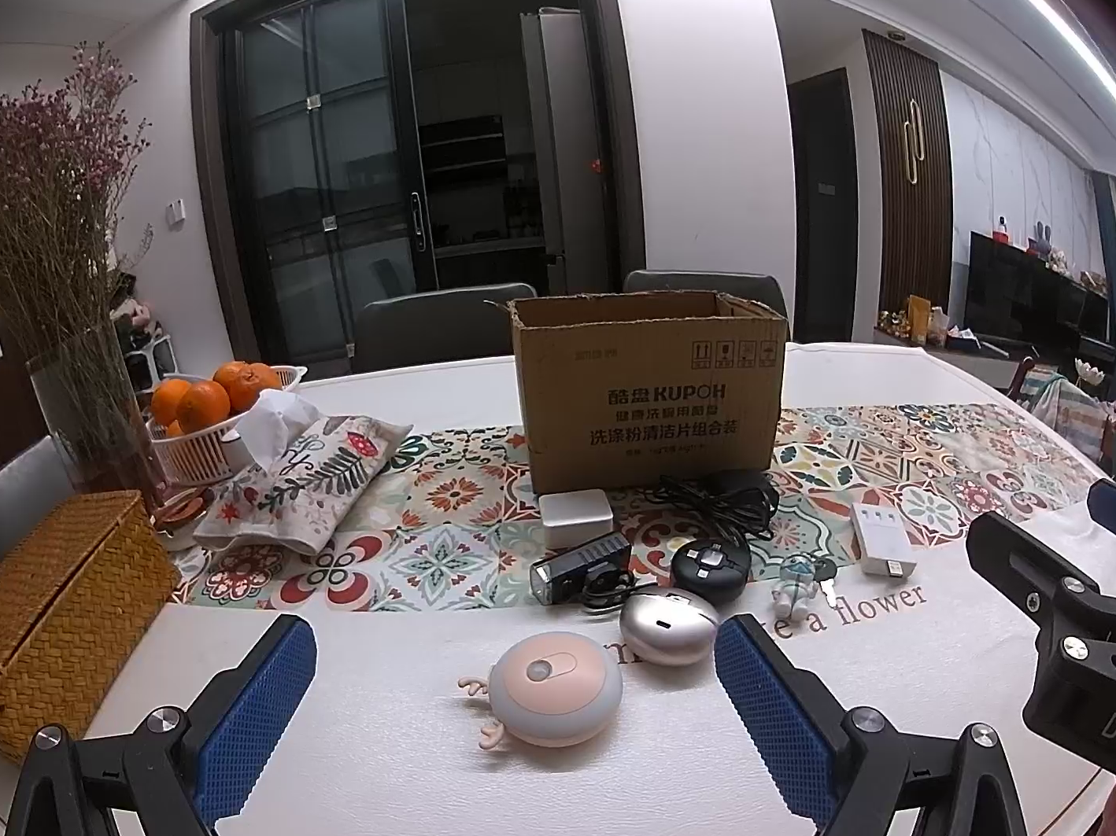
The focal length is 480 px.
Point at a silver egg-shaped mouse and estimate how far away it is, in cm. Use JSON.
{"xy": [667, 626], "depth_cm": 25.4}
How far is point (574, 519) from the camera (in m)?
0.359
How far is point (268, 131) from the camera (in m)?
1.268
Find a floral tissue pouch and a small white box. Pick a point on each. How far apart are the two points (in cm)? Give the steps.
Floral tissue pouch: pixel (294, 505), depth ≈ 36.2 cm
Small white box: pixel (579, 516), depth ≈ 36.3 cm
Gap in the image plane ≈ 22.7 cm
Depth gap = 36.3 - 36.2 = 0.1 cm
Distance = √(gap in the image plane² + depth gap²) = √(22.7² + 0.1²) = 22.7 cm
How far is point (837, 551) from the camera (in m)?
0.318
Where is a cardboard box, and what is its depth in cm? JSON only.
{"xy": [636, 388], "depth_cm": 37.2}
